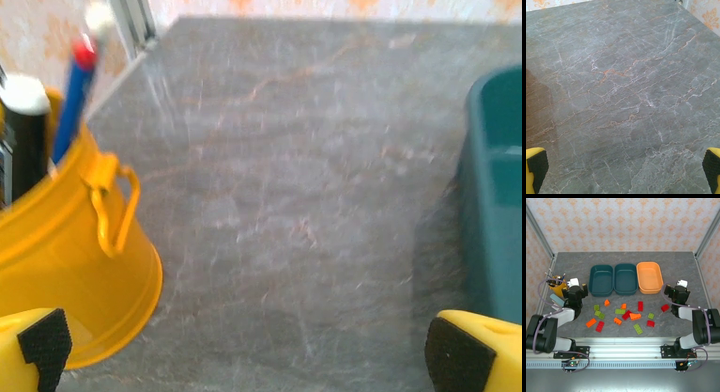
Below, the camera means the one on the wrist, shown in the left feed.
To grasp the yellow bucket-shaped pen cup at x=52, y=265, the jaws have to slide left.
The fingertips would draw even with the yellow bucket-shaped pen cup at x=52, y=265 after a forward move of 0.044 metres.
